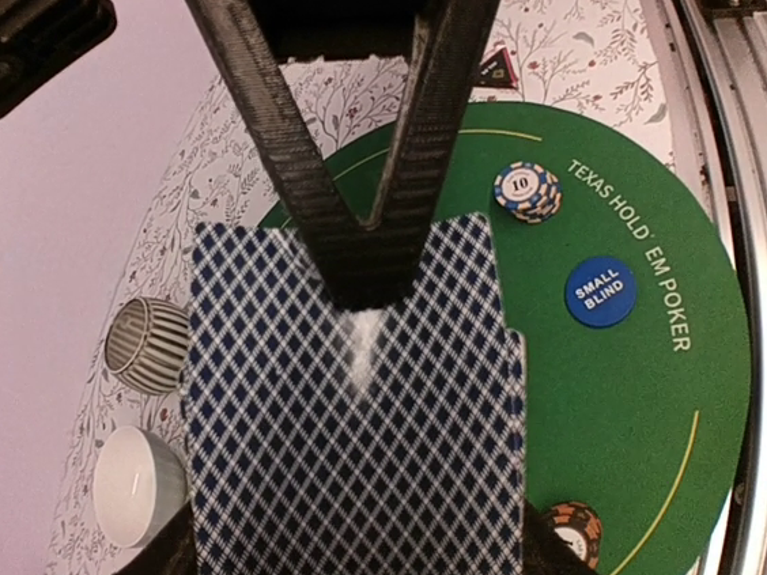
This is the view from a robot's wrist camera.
With respect to the fingers, the blue button disc is located on the right.
